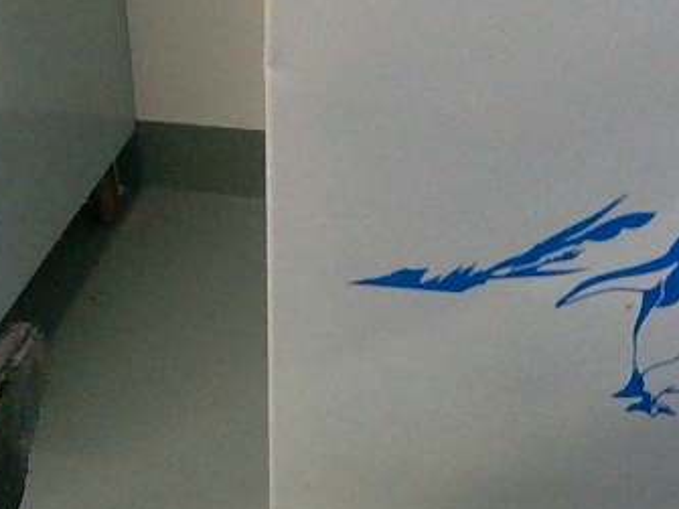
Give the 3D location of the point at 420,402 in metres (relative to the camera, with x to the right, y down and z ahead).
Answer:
(0.035, 0.064, 0.364)

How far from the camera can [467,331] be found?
1.104 ft

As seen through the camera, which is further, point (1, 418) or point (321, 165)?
point (321, 165)

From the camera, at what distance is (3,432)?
8.6cm

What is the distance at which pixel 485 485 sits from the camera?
392 mm

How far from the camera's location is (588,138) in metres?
0.278

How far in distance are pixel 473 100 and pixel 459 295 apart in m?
0.085

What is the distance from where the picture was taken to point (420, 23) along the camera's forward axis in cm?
25.9

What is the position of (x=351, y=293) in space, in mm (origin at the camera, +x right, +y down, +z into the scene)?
(5, 15, 330)

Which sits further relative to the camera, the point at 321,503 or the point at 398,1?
the point at 321,503

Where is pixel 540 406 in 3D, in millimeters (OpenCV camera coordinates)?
(86, 64, 358)

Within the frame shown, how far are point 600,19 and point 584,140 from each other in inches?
1.68

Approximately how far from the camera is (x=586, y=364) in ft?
1.115

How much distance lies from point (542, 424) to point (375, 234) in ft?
0.403

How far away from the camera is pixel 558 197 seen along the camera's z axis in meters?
0.292

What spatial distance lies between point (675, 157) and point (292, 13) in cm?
13.8

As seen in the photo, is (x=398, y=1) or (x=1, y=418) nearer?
(x=1, y=418)

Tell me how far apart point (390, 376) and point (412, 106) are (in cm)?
13.0

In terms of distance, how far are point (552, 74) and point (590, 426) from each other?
0.168 m

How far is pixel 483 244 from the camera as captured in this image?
30.9cm

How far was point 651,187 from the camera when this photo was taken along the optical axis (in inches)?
11.26

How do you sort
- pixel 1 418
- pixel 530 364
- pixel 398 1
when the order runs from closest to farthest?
pixel 1 418, pixel 398 1, pixel 530 364

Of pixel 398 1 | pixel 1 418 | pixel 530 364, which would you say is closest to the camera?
pixel 1 418
